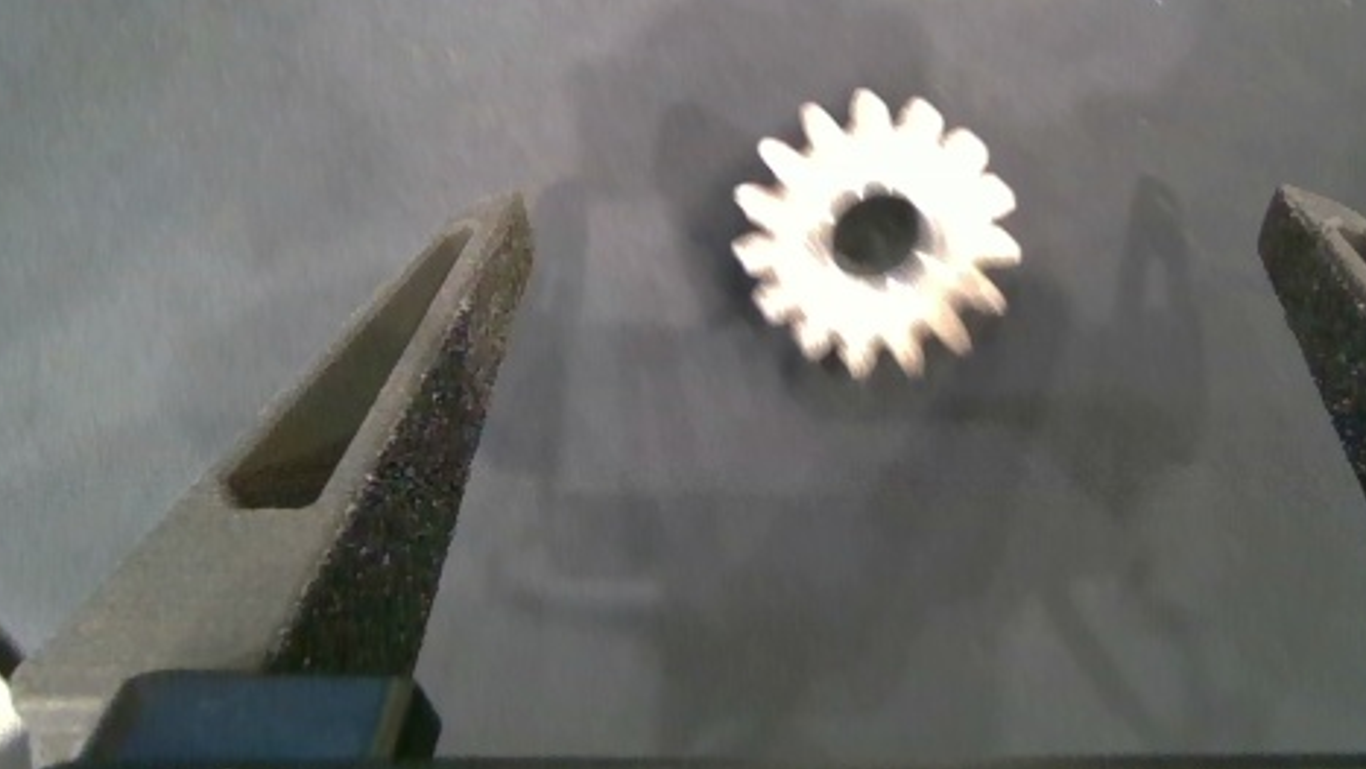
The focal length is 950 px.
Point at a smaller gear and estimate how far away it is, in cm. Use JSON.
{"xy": [870, 249], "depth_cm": 14.8}
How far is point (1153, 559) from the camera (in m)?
0.179
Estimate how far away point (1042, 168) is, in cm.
16.6
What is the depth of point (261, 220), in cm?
17.0
